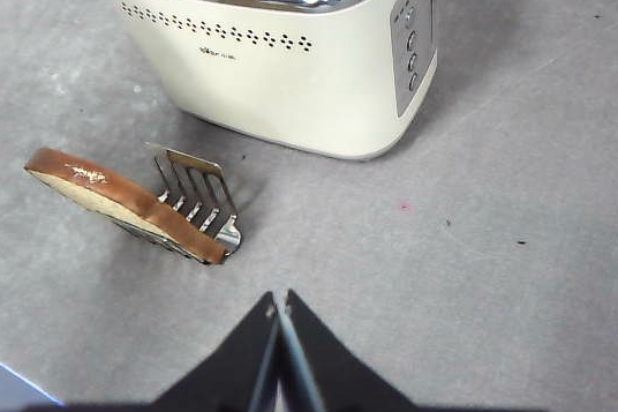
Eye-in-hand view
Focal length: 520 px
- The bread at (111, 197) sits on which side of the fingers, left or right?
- left
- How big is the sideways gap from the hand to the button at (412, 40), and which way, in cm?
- 9.5 cm to the right
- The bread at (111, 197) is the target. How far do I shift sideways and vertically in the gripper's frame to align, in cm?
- 10.8 cm to the left, 4.4 cm down
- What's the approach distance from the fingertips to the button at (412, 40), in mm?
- 291 mm
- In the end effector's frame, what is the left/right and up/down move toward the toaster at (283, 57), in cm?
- 0.2 cm to the right, 3.6 cm up
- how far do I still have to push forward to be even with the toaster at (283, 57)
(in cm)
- 27.3 cm
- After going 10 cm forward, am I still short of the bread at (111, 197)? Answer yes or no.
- yes
